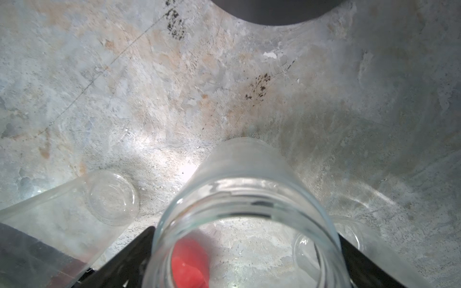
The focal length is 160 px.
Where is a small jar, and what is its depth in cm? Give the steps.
Location: (110, 197)
Endpoints: (48, 190), (82, 274)
Apparent size = sqrt((82 - 48)**2 + (274 - 190)**2) = 91 px
Real size ~ 9.9 cm
Depth = focal length * real size / apparent size = 160 * 9.9 / 91 = 17.4 cm
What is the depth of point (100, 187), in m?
0.169
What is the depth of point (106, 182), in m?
0.168
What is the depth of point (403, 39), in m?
0.134
